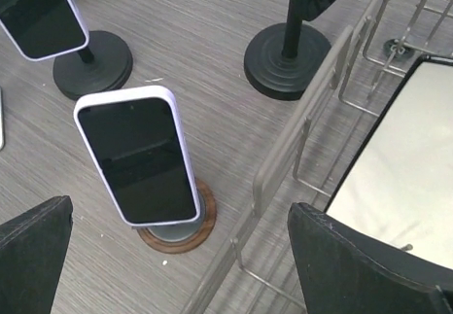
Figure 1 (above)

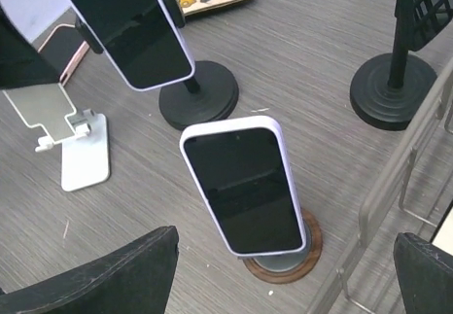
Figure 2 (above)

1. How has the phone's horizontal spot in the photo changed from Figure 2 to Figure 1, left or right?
left
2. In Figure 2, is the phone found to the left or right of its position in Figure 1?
right
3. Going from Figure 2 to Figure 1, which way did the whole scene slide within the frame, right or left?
left
